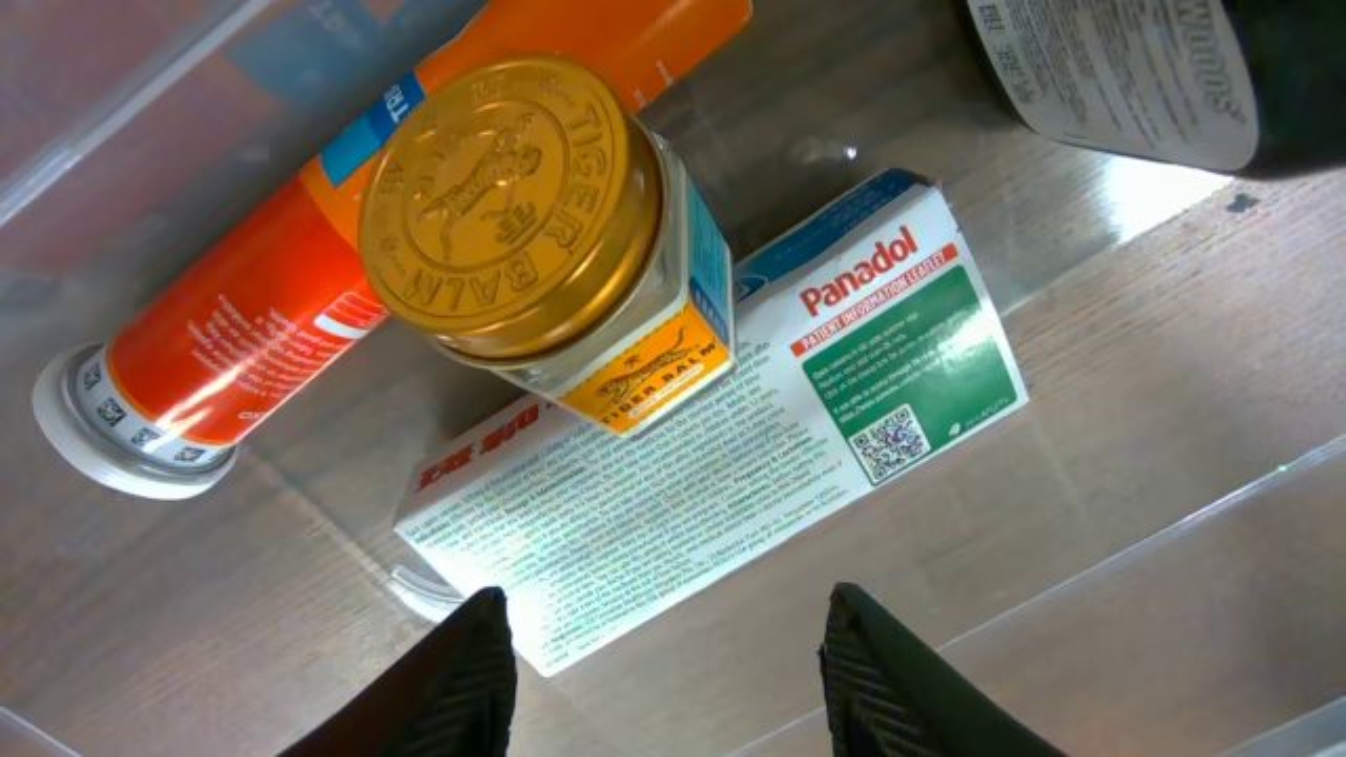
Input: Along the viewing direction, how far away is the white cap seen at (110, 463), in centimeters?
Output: Estimated at 12.0 cm.
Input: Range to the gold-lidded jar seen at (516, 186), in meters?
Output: Estimated at 0.086 m.
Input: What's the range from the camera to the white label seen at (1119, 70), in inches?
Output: It's 3.7 in away.
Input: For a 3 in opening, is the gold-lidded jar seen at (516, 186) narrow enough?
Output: Yes
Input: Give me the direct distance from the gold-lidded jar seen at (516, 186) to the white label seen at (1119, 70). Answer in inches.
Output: It's about 3.3 in.
